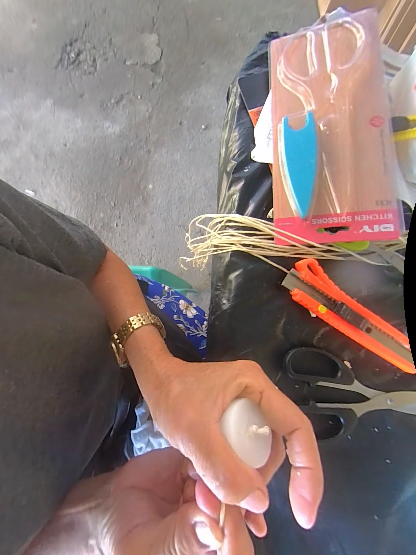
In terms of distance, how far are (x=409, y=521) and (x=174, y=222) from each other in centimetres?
100.3

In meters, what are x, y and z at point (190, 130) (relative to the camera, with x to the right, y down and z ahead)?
(-0.083, -0.699, 1.055)

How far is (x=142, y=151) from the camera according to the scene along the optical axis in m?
1.07

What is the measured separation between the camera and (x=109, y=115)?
45.97 inches

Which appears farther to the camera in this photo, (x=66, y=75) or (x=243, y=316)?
(x=66, y=75)

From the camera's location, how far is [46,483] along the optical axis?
183 mm

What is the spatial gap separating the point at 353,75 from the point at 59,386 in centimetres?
38.6

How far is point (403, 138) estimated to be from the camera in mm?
217

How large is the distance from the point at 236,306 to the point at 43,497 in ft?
0.71

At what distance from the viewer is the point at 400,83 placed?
0.805ft

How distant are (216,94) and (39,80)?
1.02 m

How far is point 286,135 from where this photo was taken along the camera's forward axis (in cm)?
23.1

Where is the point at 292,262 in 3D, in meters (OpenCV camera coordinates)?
(0.084, -0.015, 0.225)

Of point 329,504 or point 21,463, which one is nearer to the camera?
point 21,463

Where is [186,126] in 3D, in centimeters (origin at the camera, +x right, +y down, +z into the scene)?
(-10.2, -71.8, 105.9)

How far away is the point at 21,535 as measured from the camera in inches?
6.56

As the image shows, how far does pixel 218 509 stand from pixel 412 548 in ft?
0.62

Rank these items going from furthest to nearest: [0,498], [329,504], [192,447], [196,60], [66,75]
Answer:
[66,75] > [196,60] > [329,504] > [0,498] > [192,447]

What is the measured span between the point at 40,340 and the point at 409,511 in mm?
318

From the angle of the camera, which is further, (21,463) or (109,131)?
(109,131)

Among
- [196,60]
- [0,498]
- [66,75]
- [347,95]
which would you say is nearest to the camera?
[0,498]

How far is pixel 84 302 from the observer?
8.09 inches

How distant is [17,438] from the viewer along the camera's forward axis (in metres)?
0.15
